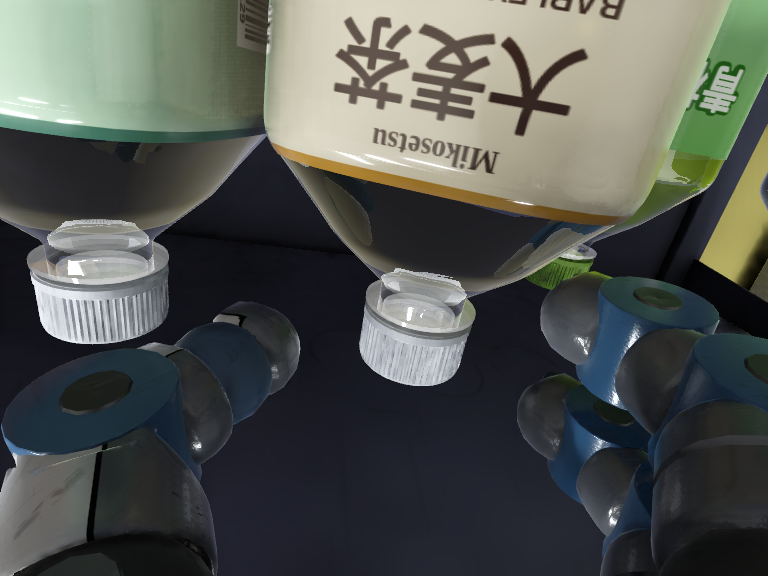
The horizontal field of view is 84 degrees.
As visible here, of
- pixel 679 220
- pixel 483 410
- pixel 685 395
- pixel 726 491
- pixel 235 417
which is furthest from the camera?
pixel 679 220

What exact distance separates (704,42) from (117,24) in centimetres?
8.8

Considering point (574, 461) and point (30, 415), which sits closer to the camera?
point (30, 415)

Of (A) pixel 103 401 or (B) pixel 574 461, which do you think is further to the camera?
(B) pixel 574 461

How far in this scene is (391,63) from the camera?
2.67 inches

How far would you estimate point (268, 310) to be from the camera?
10.6 centimetres

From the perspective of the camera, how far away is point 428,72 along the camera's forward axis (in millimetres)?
67

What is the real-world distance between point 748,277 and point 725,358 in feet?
2.360

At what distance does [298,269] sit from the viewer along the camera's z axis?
0.397 m

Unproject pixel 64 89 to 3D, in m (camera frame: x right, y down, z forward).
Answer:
(-0.048, -0.030, 0.064)

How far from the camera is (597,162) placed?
0.068 metres

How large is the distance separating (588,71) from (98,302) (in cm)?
11.8

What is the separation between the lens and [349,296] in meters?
0.364

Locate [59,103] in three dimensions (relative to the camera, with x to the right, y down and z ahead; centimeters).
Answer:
(-4.9, -2.8, 6.5)

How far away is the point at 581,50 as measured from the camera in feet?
0.201

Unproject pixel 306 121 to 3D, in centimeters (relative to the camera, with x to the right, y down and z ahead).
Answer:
(-1.4, -3.0, 7.6)

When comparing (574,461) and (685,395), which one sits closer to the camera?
(685,395)

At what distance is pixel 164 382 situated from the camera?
0.255 ft

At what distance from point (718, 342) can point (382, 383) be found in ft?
0.670

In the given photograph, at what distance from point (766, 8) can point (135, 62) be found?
18.9 centimetres

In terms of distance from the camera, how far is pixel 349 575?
155 millimetres

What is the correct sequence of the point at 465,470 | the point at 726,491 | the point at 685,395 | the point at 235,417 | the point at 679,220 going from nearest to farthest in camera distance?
the point at 726,491, the point at 685,395, the point at 235,417, the point at 465,470, the point at 679,220

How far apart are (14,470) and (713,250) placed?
732mm
